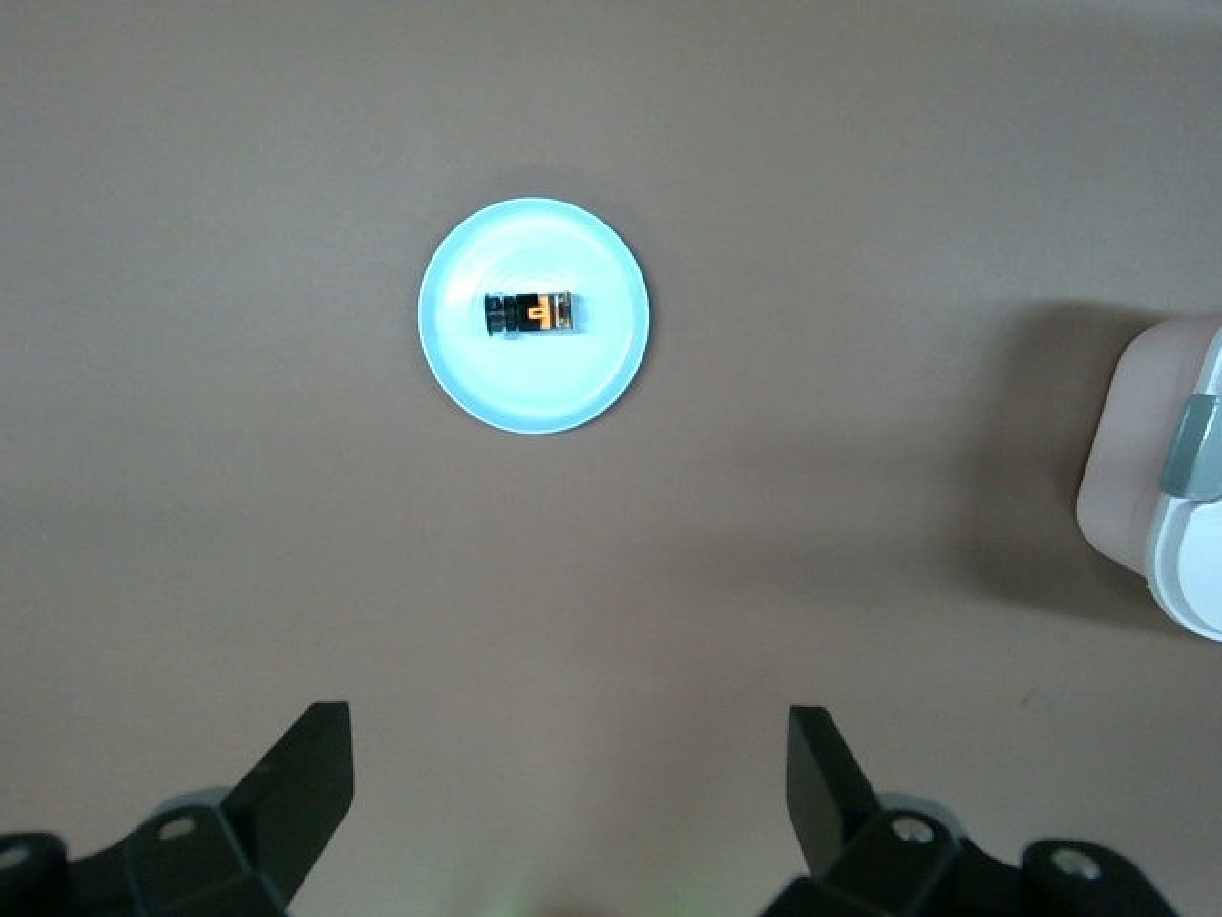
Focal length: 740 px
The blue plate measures seven inches across.
